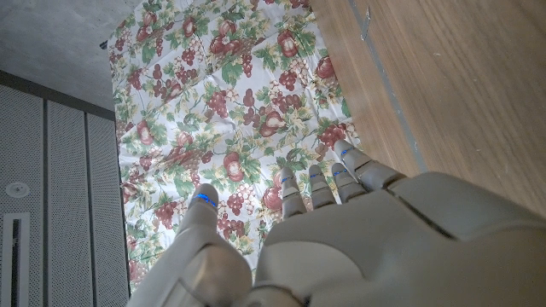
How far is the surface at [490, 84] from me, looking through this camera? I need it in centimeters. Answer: 12.7 cm.
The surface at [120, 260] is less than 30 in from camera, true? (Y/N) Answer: N.
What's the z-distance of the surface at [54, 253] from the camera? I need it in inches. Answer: 38.2 in.
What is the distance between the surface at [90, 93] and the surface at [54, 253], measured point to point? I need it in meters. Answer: 0.913 m.
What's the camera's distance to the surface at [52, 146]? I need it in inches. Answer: 42.9 in.
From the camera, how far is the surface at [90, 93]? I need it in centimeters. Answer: 126.9 cm.
